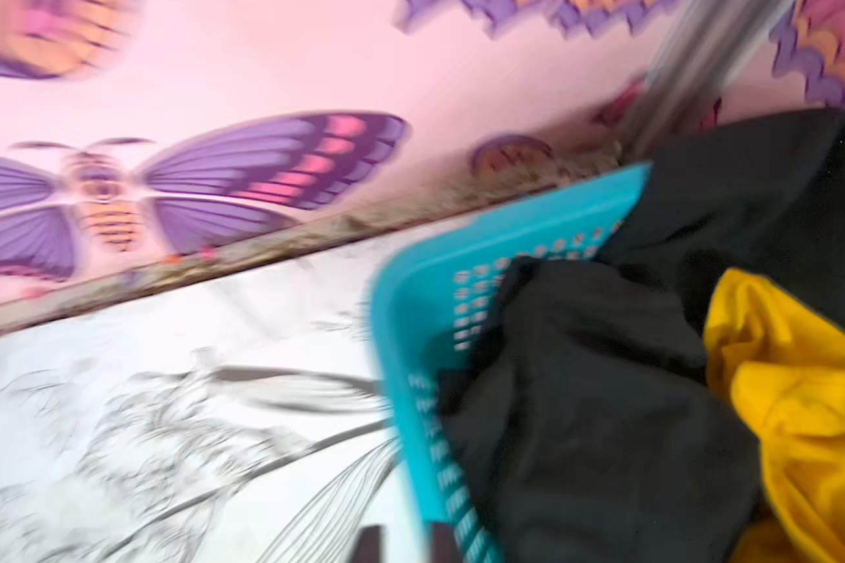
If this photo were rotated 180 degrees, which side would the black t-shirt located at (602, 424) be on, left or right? left
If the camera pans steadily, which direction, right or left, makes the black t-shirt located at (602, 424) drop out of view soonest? left
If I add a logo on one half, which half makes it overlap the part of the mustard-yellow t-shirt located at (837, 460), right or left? right
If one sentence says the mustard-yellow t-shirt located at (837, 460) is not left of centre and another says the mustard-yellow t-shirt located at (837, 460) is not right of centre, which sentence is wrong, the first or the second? the second
